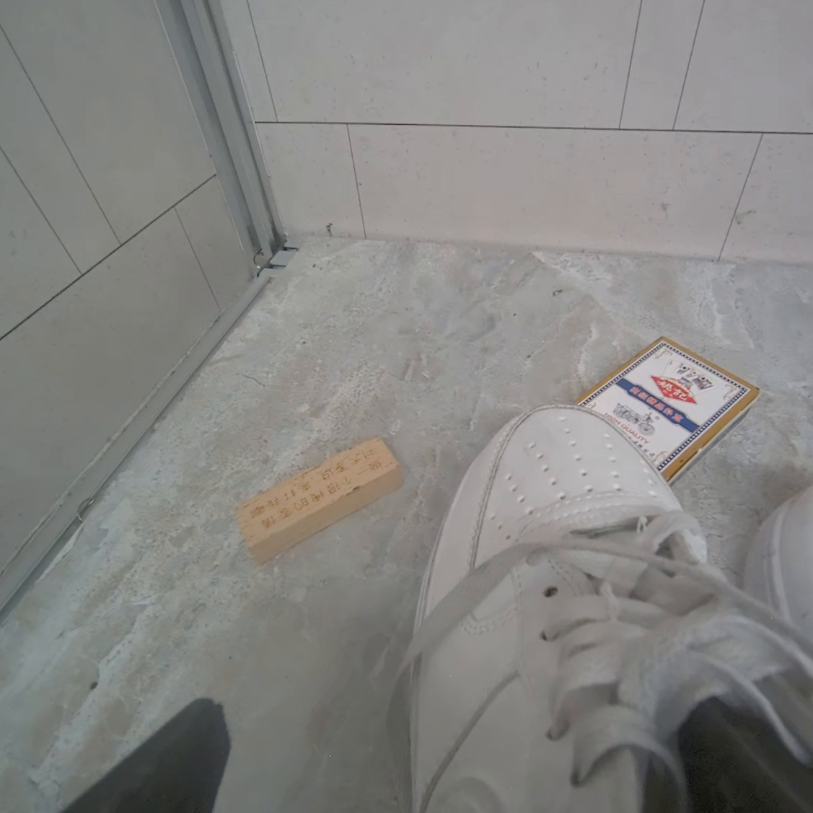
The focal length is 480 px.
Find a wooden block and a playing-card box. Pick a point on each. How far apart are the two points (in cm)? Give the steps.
Wooden block: pixel (320, 498), depth ≈ 22.1 cm
Playing-card box: pixel (670, 400), depth ≈ 25.7 cm
Difference across the image ≈ 18.1 cm
Depth difference = 25.7 − 22.1 = 3.6 cm
Straight-line distance = √(difference across the image² + depth difference²) = √(18.1² + 3.6²) = 18.5 cm
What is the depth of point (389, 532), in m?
0.220
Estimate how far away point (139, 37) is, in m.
0.311
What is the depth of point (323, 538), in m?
0.220
